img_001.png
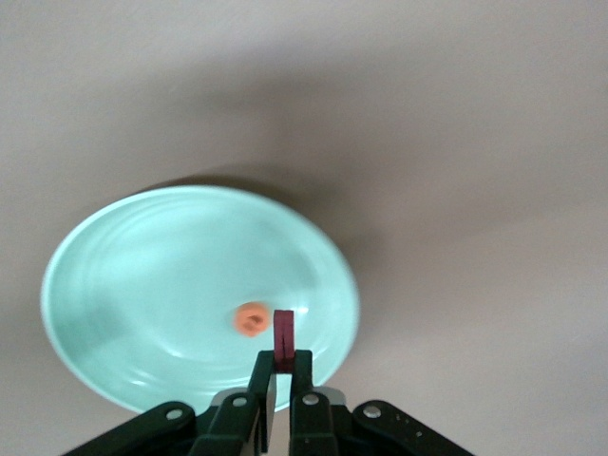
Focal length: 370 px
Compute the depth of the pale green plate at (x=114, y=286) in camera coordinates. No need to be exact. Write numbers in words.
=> two hundred forty-one millimetres
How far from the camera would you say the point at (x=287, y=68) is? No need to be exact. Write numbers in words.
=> one hundred ninety-eight millimetres
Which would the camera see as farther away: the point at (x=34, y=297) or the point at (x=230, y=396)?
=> the point at (x=34, y=297)
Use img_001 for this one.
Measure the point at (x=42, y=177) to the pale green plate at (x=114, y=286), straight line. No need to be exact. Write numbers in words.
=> seventy-nine millimetres
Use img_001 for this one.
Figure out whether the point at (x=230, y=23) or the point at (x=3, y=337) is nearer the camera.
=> the point at (x=230, y=23)
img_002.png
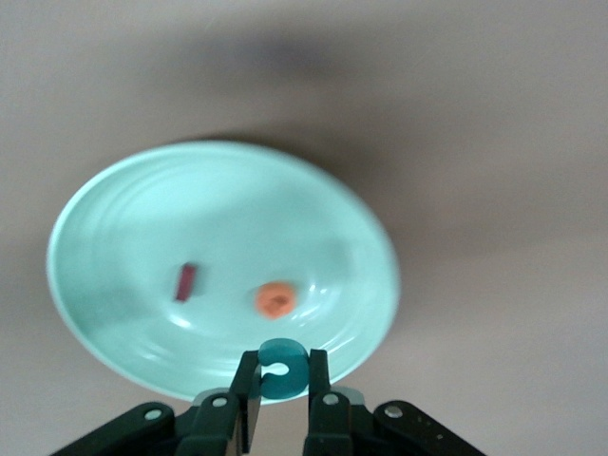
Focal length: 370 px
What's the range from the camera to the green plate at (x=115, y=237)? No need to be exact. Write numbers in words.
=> two hundred nine millimetres
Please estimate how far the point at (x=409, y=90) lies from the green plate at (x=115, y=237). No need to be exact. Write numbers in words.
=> one hundred seventy-seven millimetres
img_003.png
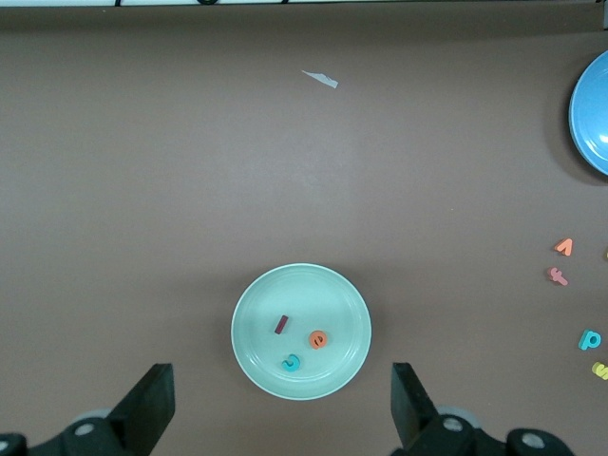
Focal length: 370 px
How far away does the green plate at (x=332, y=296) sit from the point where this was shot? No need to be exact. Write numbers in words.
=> five hundred thirty-five millimetres
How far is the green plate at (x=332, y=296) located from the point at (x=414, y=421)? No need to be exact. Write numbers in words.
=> four hundred nineteen millimetres
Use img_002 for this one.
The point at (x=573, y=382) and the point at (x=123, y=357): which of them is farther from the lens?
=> the point at (x=573, y=382)
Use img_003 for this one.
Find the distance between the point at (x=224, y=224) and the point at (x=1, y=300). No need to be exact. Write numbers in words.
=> three hundred thirty-nine millimetres
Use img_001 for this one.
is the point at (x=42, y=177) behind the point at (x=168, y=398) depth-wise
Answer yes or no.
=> no
